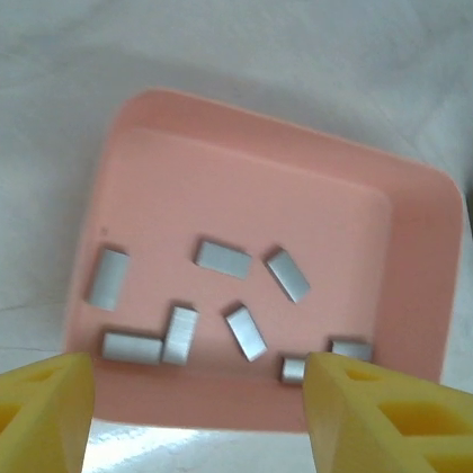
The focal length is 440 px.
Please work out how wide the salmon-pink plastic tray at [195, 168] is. I'd estimate 184 millimetres.
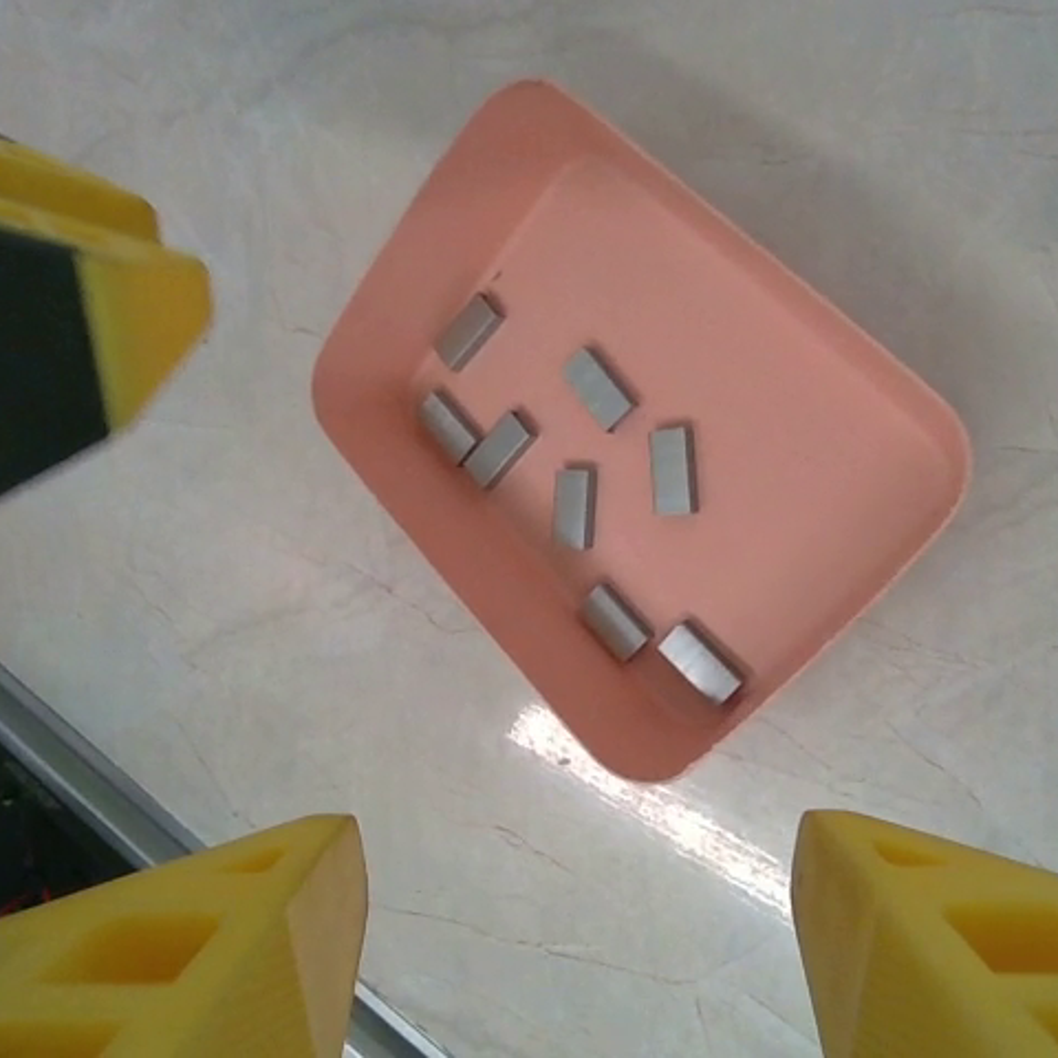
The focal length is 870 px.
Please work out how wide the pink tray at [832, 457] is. I'd estimate 184 millimetres.
